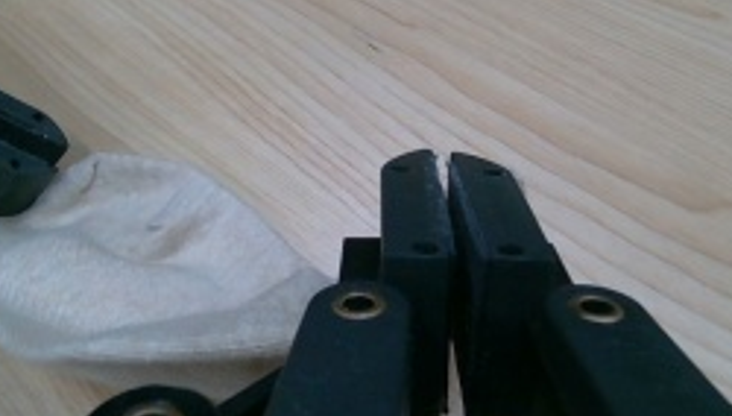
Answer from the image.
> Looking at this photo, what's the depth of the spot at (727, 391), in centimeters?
15.4 centimeters.
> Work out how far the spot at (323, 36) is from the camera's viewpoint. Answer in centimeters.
25.0 centimeters or so.
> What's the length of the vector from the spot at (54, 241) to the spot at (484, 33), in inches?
It comes to 6.7 inches.
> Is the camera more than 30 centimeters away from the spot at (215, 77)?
nope
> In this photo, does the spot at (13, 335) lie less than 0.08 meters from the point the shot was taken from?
nope
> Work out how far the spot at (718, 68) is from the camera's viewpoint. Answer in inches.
Estimated at 9.2 inches.
